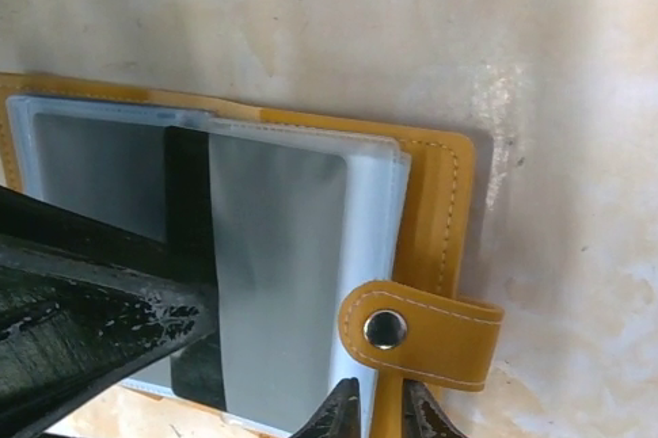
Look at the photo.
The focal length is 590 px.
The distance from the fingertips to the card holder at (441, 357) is 23 millimeters.
